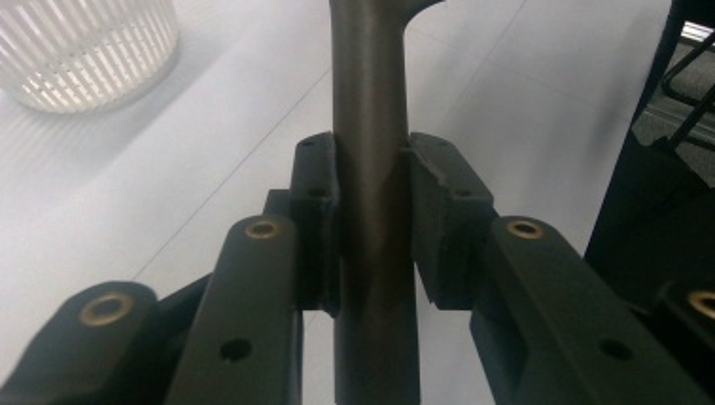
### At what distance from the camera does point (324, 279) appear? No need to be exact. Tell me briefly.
The camera sees point (324, 279) at a depth of 8 centimeters.

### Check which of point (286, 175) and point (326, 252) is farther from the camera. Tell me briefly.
Of point (286, 175) and point (326, 252), the more remote from the camera is point (286, 175).

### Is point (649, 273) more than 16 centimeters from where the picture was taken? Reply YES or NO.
YES.

